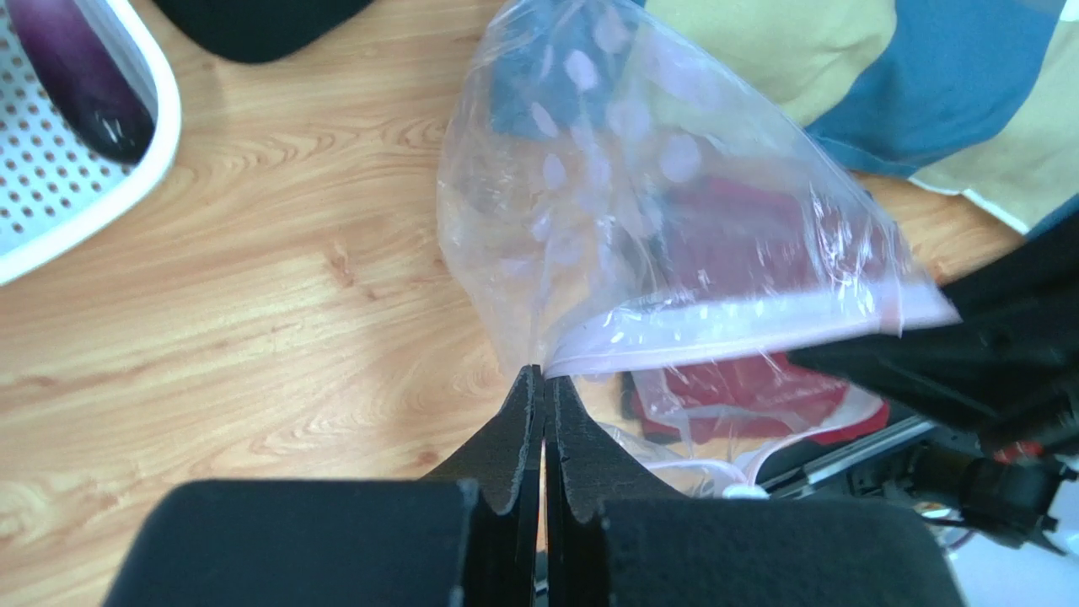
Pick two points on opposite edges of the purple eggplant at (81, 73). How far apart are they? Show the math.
Physical size ≈ 4.4 cm
Opposite edges: (49, 96), (110, 55)
Size in the image = √((110 − 49)² + (96 − 55)²) = 73 px
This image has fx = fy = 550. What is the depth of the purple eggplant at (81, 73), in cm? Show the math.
Distance = focal length × physical size ÷ size in the image = 550 × 4.4 ÷ 73 = 33.2 cm
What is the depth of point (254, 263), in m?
0.412
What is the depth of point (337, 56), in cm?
42.3
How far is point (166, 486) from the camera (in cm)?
40.0
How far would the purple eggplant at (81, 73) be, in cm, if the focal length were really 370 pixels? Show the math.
Distance = focal length × physical size ÷ size in the image = 370 × 4.4 ÷ 73 = 22.3 cm
